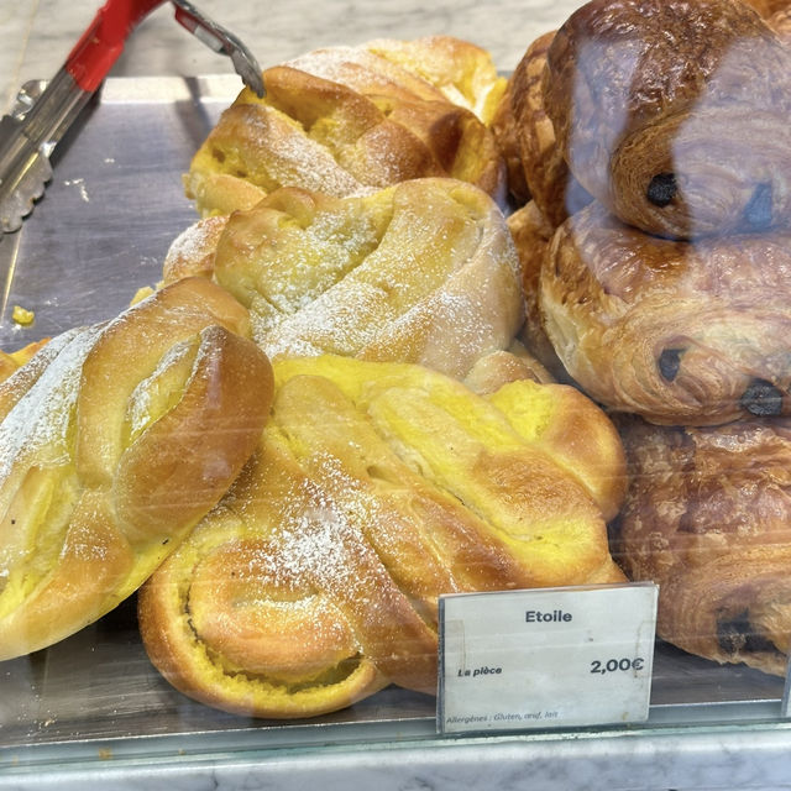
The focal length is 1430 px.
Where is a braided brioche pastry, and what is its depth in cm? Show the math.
Pixel: (376, 534)
Edges: (150, 653), (602, 415)
Size in pixels = sqrt((602 - 150)**2 + (653 - 415)**2) = 511 px
True size ~ 13.7 cm
Depth = focal length * true size / size in pixels = 1430 * 13.7 / 511 = 38.3 cm
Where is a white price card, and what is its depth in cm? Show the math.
Pixel: (545, 656)
Edges: (439, 674), (651, 642)
Size in pixels = sqrt((651 - 439)**2 + (674 - 642)**2) = 214 px
True size ~ 5.6 cm
Depth = focal length * true size / size in pixels = 1430 * 5.6 / 214 = 37.4 cm
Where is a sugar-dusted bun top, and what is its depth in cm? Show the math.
Pixel: (356, 125)
Edges: (193, 160), (502, 90)
Size in pixels = sqrt((502 - 193)**2 + (160 - 90)**2) = 317 px
True size ~ 12.1 cm
Depth = focal length * true size / size in pixels = 1430 * 12.1 / 317 = 54.6 cm
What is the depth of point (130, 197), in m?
0.599
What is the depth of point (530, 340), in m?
0.462
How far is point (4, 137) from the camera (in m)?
0.555
